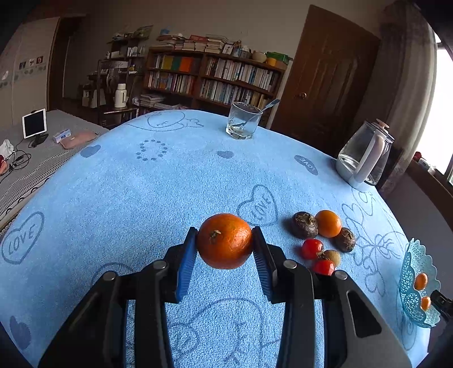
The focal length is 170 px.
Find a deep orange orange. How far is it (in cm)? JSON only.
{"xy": [224, 238], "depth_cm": 10.2}
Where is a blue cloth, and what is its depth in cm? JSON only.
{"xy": [128, 198], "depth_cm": 17.5}
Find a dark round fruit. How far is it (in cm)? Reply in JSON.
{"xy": [304, 222], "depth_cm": 19.9}
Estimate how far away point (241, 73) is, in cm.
143.5
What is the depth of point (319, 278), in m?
0.07
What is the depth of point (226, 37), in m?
1.31
